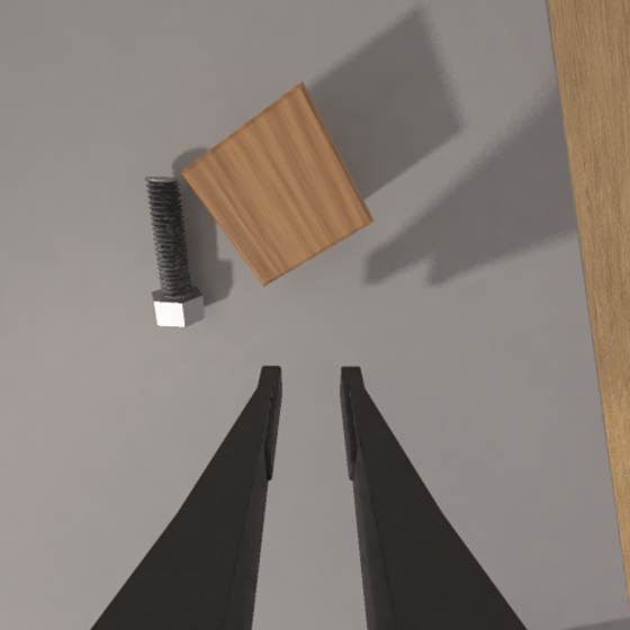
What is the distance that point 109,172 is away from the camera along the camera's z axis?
12.5 cm

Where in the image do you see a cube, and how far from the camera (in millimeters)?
(280, 188), 90 millimeters

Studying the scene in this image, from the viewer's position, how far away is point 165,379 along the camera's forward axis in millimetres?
168

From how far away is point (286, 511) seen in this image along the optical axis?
215 millimetres

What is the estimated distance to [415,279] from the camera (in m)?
0.144

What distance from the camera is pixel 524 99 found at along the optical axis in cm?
11.5

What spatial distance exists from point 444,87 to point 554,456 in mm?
205

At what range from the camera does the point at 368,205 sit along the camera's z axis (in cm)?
13.0

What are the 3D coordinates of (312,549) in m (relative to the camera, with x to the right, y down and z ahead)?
(-0.002, 0.169, 0.234)

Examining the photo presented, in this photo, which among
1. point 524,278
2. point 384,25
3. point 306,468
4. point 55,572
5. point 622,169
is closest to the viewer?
point 384,25

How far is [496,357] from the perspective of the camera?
6.38 inches

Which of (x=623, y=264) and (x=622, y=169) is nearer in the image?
(x=622, y=169)

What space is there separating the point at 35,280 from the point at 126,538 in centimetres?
19.1

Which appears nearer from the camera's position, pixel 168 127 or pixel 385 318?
pixel 168 127

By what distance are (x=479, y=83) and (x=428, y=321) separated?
92 mm

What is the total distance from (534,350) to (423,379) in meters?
0.055

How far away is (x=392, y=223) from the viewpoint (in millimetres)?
133

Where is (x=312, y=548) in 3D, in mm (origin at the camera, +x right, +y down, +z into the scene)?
(-2, 167, 233)

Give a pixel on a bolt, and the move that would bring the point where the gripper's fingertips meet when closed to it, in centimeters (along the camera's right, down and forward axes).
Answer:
[172,258], offset (-5.4, -4.5, 0.9)
